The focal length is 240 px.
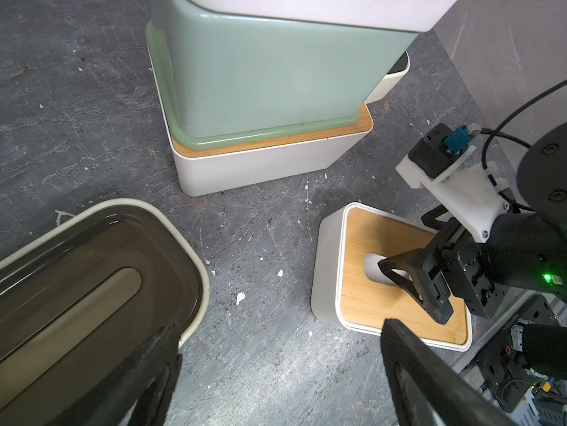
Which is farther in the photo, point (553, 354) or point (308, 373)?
point (553, 354)

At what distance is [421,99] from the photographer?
18.38 inches

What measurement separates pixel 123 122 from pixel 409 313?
374 millimetres

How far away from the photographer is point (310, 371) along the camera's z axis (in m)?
0.265

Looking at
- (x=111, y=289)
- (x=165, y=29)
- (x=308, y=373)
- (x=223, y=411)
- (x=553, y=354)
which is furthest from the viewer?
(x=553, y=354)

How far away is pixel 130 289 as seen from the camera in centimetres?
17.6

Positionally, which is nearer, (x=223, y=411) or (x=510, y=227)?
(x=510, y=227)

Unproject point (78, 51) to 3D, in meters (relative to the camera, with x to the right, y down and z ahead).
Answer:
(-0.240, -0.178, 0.271)

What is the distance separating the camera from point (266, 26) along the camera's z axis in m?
0.121

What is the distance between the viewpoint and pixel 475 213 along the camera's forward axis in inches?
7.68

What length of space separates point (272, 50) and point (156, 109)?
0.690 feet

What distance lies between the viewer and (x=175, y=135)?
0.595 feet

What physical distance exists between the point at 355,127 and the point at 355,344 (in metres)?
0.236

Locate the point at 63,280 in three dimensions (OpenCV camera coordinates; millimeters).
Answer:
(-152, 43, 165)

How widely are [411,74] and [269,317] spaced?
513 mm

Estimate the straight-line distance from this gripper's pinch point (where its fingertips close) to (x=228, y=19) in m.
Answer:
0.138

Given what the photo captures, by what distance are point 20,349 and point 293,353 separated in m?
0.219

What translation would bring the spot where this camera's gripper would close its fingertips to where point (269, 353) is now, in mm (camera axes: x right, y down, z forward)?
(-14, 91, 159)

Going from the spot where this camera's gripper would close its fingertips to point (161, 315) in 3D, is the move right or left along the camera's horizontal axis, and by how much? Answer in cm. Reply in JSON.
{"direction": "left", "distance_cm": 8.9}

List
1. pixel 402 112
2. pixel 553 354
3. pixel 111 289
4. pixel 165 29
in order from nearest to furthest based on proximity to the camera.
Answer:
pixel 165 29
pixel 111 289
pixel 553 354
pixel 402 112

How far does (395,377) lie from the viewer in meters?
0.085

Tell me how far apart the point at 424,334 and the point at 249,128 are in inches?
10.49

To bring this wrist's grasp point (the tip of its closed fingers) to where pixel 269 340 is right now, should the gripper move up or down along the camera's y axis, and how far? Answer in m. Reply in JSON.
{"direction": "down", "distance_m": 0.081}

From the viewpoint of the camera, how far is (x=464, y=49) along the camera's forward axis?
0.571 meters

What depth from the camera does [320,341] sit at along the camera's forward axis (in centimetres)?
27.7

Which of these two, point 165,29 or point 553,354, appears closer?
point 165,29

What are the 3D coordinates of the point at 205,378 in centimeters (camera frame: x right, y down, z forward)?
(-7.4, 14.8, 23.3)
